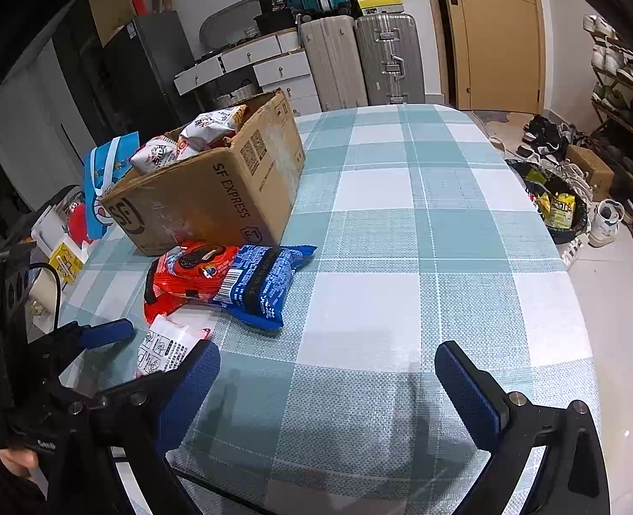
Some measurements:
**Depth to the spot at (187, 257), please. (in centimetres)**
21 cm

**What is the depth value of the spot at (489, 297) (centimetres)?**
16 cm

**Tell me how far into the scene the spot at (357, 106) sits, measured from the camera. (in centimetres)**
156 cm

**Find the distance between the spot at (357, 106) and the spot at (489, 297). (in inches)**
69 in

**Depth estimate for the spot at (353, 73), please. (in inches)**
54 in

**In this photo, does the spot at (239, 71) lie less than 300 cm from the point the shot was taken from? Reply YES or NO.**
YES

